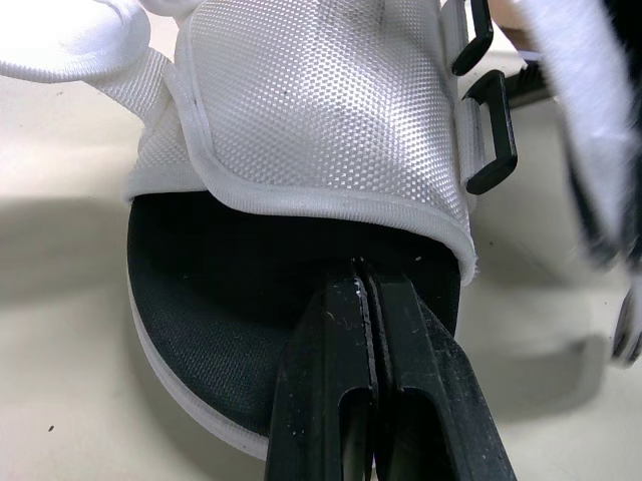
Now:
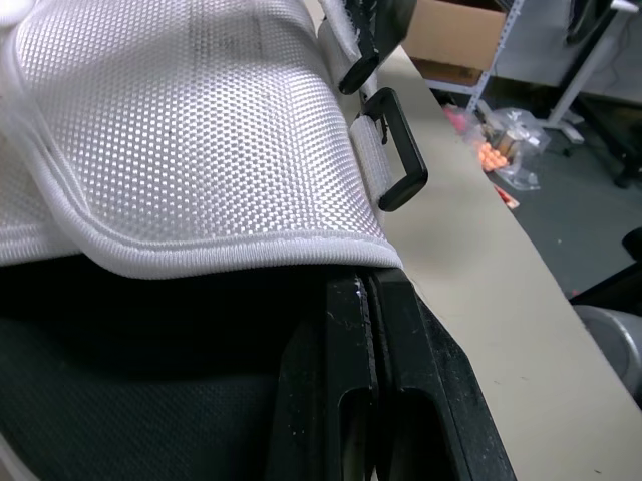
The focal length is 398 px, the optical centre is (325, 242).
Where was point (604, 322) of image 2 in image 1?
out of view
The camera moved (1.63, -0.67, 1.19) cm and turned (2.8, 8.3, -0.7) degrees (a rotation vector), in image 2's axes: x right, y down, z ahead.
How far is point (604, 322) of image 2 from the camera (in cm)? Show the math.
Same point in image 1: out of view, so can't triangulate
Depth by eye ≈ 27.4 cm
